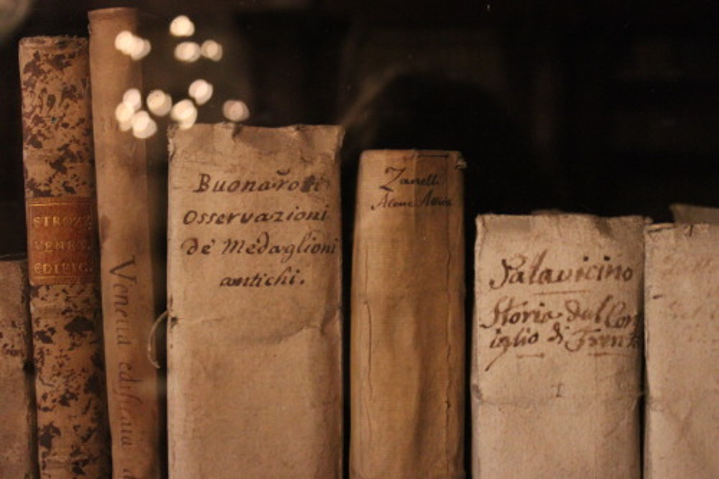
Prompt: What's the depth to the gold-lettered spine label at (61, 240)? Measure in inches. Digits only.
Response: 19.2

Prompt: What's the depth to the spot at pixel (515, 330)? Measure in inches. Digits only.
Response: 19.0

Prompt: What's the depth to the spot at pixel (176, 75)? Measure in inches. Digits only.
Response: 20.4

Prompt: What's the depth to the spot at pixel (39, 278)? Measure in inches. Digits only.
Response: 19.2

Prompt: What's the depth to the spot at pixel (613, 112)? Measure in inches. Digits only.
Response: 21.0

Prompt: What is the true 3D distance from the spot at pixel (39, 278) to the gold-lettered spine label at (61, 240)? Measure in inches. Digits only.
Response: 0.8

